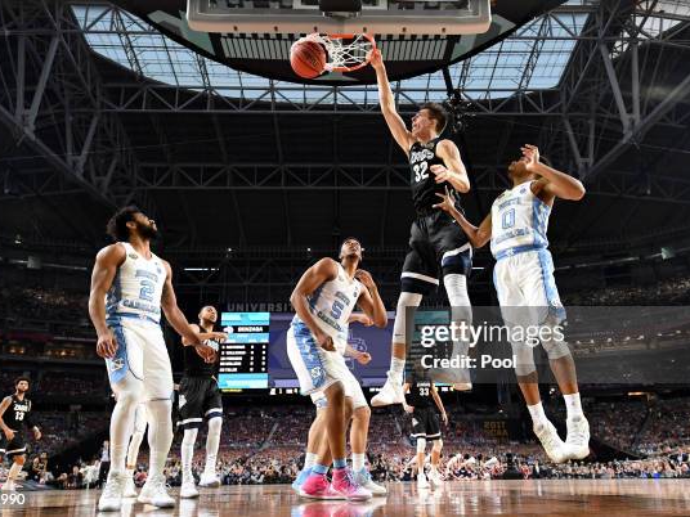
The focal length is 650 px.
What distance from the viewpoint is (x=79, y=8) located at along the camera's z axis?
60.8 ft

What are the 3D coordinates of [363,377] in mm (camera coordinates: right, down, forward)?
(734, 4699, 25812)

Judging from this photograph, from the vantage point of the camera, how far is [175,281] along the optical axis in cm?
3133

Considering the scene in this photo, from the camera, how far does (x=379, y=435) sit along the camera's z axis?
30.5 m

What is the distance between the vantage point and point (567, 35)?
792 inches

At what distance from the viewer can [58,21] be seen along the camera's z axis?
16946 mm

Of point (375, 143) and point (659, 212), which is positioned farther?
point (659, 212)

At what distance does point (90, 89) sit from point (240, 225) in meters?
10.5

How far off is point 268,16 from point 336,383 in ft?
9.44

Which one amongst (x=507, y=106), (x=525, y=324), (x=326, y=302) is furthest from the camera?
(x=507, y=106)

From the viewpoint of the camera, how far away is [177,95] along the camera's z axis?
21073 mm

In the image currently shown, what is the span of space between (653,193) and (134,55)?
21.1 metres

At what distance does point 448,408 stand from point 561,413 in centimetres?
595

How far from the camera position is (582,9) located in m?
18.5

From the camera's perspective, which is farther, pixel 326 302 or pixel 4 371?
pixel 4 371

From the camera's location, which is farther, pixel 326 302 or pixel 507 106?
pixel 507 106

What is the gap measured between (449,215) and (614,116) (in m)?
16.5

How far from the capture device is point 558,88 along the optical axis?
22336 millimetres

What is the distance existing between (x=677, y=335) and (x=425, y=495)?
2424cm

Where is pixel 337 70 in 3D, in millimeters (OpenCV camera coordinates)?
(-58, -1530, 5304)

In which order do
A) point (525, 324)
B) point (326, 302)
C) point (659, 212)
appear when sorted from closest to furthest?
point (525, 324), point (326, 302), point (659, 212)

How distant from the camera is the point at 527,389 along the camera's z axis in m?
4.61

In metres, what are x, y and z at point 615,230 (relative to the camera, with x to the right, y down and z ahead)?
(12.92, -1.32, 31.40)
